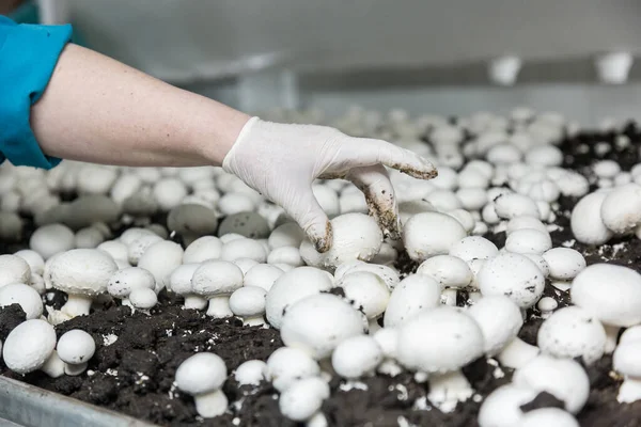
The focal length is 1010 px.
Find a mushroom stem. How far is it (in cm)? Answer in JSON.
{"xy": [449, 391], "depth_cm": 69.4}
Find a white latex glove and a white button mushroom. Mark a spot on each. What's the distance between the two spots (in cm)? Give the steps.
White latex glove: pixel (321, 158), depth ≈ 86.2 cm
White button mushroom: pixel (442, 352), depth ≈ 66.5 cm
Offset across the image ≈ 16.0 cm
Depth offset = 86.2 - 66.5 = 19.7 cm
Total distance = √(offset across the image² + depth offset²) = √(16.0² + 19.7²) = 25.4 cm
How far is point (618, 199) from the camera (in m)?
0.891
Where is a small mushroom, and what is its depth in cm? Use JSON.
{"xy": [204, 383], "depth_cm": 69.9}
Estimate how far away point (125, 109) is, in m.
0.893
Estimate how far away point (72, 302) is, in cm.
89.7
